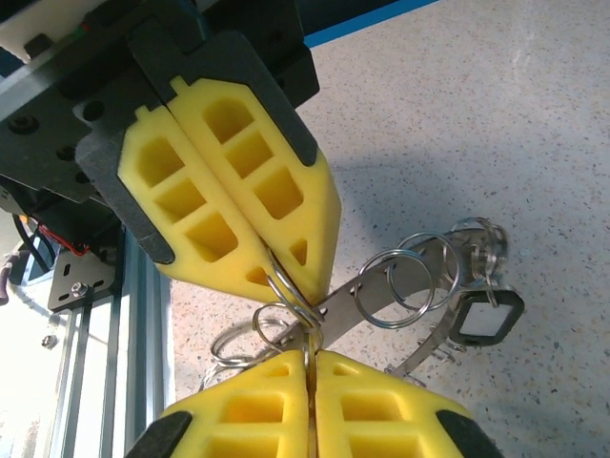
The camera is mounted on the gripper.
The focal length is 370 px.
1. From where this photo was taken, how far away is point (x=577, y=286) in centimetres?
roughly 25.3 cm
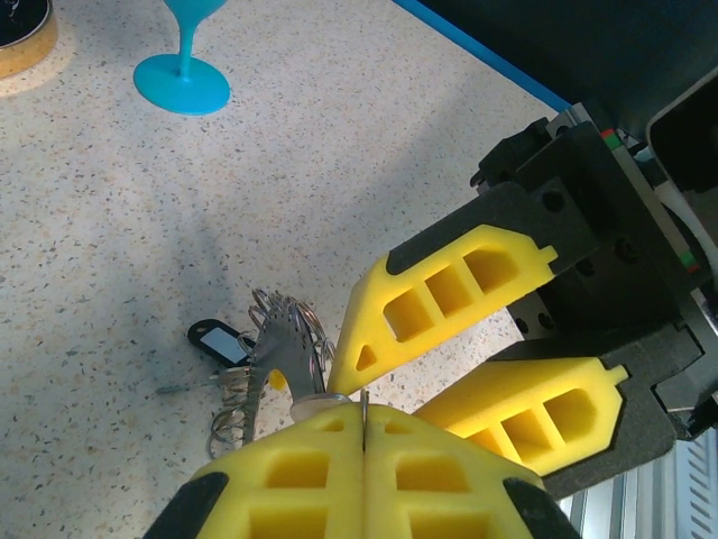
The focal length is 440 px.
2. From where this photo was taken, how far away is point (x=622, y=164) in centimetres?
roughly 11.0 cm
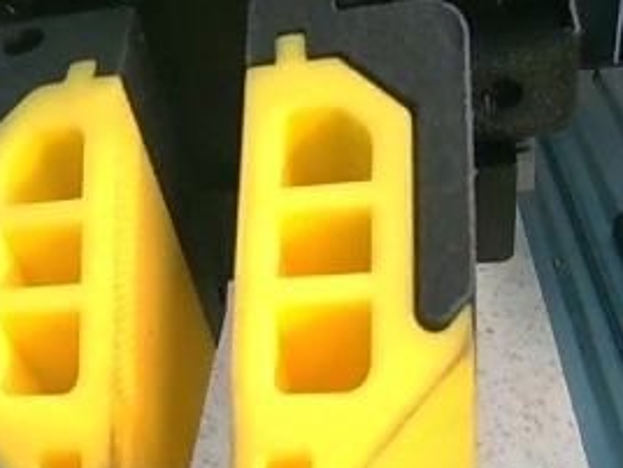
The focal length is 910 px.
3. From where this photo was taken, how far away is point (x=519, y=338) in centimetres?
roughly 45.0 cm
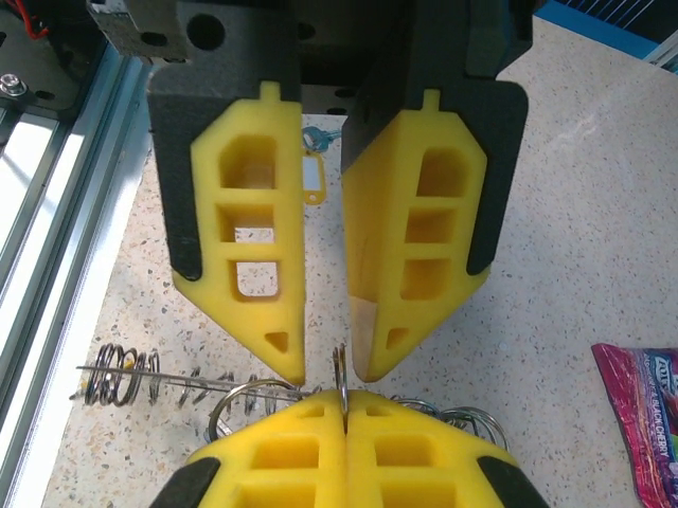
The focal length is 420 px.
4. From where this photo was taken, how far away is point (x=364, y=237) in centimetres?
roughly 10.3 cm
